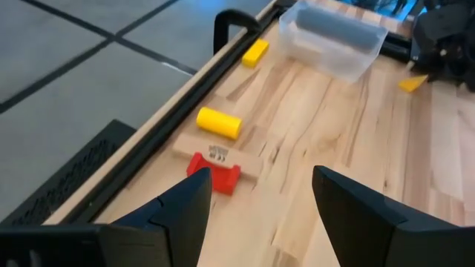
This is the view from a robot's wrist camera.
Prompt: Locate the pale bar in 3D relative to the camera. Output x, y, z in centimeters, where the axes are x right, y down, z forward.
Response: (-3.1, 2.5, 32.0)

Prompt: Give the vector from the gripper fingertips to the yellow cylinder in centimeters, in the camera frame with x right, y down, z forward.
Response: (-4.0, -3.7, 23.1)

